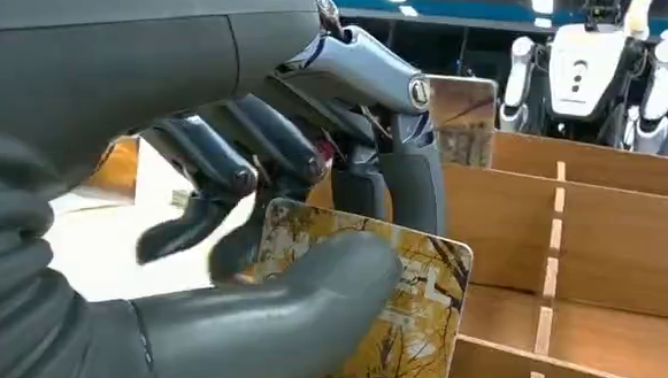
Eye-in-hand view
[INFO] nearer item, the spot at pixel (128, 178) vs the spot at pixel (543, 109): The spot at pixel (128, 178).
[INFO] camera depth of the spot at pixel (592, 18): 7 feet.
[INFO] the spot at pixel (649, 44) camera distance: 6 feet.
